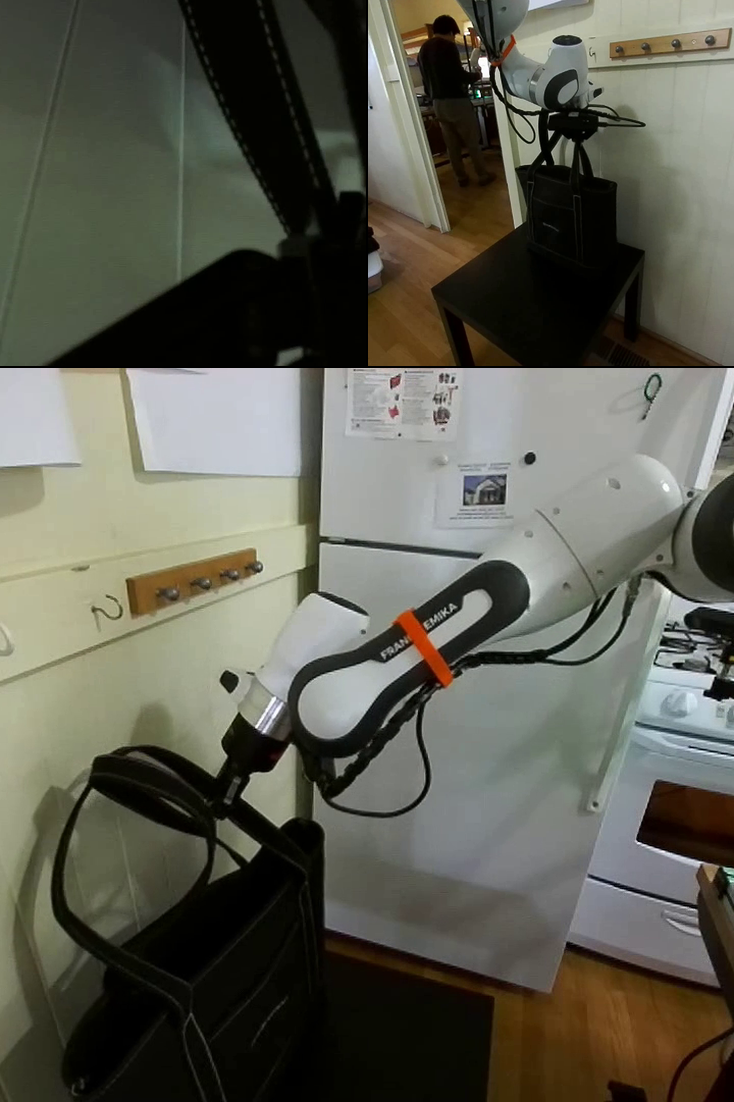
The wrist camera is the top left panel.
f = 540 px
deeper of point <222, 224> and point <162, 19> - point <162, 19>
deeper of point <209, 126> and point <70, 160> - point <209, 126>
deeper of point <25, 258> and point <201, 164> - point <201, 164>
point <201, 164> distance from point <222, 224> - 45mm
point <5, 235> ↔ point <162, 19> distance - 225mm
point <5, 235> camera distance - 275mm
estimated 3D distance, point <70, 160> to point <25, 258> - 66mm
